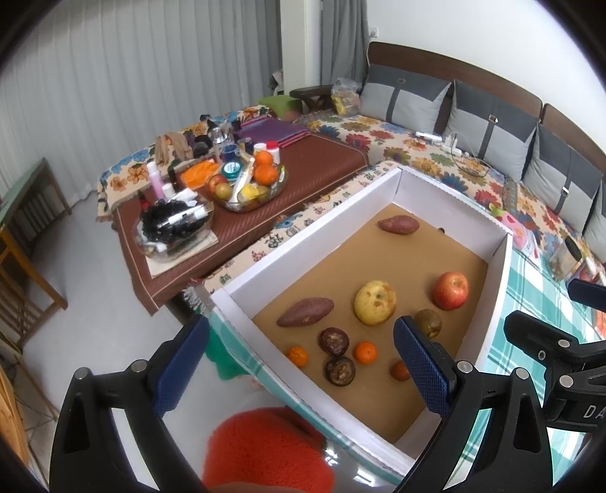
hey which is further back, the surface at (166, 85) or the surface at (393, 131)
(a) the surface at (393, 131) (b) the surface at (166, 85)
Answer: (b)
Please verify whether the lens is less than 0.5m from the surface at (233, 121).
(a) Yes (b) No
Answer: (b)
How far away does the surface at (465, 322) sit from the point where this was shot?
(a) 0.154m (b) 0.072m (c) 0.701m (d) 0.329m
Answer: (d)
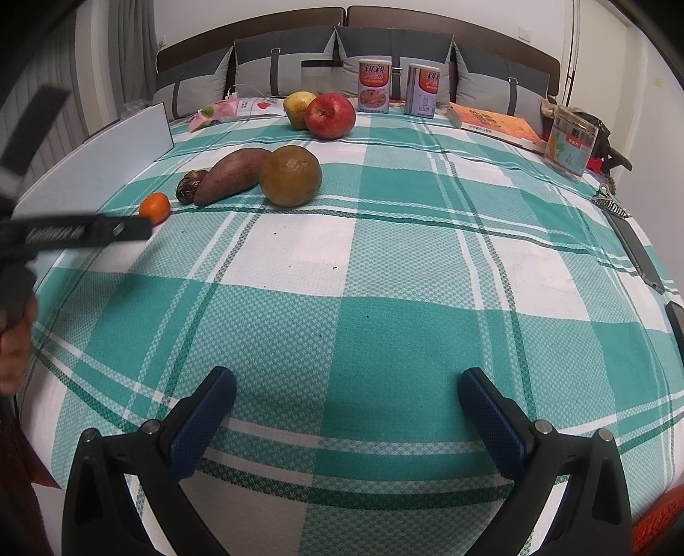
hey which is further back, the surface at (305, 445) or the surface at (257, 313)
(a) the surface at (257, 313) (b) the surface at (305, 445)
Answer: (a)
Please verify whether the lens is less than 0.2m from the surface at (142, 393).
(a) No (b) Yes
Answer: (b)
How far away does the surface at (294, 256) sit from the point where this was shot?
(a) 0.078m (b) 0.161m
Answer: (b)
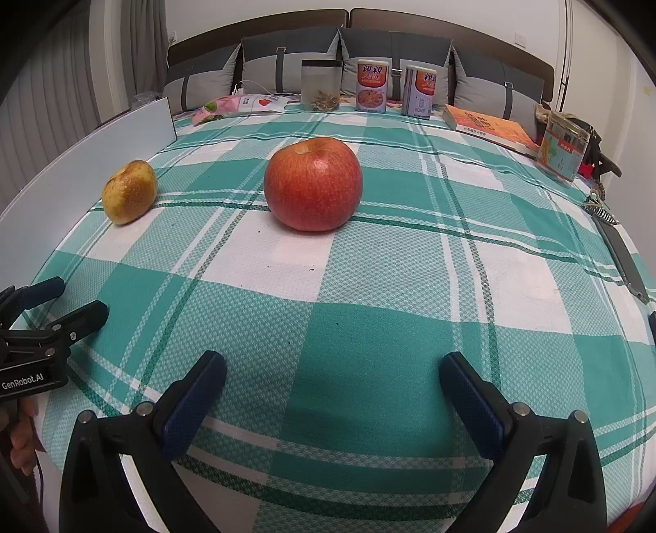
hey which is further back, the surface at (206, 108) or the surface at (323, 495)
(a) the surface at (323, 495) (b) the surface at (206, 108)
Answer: (b)
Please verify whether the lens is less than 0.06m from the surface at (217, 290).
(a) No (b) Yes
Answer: (a)
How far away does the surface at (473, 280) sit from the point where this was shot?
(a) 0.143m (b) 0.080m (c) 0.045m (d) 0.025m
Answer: (a)
